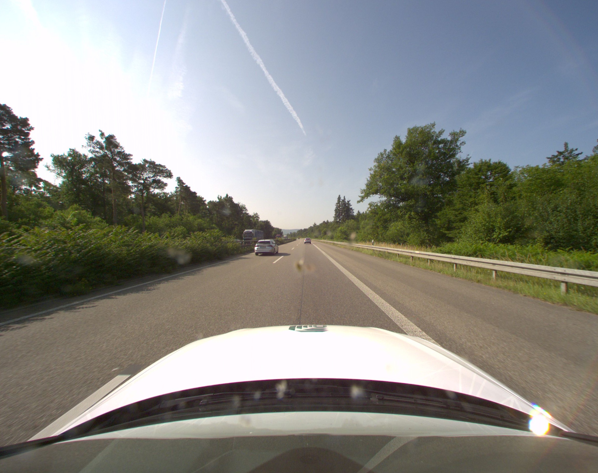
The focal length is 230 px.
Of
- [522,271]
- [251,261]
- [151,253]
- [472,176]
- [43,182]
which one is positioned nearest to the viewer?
[522,271]

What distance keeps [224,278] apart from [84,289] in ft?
13.1

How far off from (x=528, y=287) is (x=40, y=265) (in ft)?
42.1

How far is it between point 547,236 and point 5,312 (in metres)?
21.9

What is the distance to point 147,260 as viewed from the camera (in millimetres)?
9638

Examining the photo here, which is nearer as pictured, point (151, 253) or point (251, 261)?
point (151, 253)

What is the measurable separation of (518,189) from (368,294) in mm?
27990

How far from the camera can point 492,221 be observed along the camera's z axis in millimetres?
11836

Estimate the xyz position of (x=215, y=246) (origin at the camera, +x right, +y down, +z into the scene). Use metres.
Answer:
(-6.20, 0.77, 17.40)

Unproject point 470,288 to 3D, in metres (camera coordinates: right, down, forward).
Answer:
(5.14, 1.53, 6.86)

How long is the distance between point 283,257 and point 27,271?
46.1 feet

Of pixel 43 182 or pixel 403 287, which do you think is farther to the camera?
pixel 43 182

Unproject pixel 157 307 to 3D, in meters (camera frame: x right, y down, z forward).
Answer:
(-3.18, 1.58, 5.33)

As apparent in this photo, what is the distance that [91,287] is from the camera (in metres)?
7.00

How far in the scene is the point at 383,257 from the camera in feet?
53.6

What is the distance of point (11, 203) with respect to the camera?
114 ft

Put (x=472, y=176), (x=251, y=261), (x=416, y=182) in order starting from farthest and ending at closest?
1. (x=416, y=182)
2. (x=472, y=176)
3. (x=251, y=261)

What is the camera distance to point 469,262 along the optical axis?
8.52m

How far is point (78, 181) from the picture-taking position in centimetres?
5141

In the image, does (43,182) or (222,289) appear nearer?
(222,289)

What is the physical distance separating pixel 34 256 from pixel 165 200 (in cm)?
8076

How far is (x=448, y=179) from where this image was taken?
102ft

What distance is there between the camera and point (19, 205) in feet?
117
